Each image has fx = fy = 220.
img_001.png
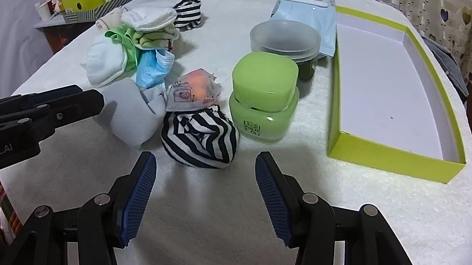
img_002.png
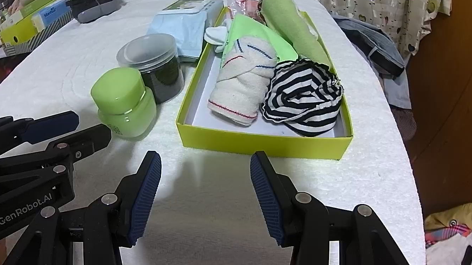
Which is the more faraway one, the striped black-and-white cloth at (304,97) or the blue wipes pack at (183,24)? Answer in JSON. {"result": "blue wipes pack"}
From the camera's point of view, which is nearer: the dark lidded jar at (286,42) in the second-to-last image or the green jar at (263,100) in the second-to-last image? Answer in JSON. {"result": "green jar"}
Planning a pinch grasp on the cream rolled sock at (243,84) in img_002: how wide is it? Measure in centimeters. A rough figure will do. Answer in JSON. {"result_cm": 4}
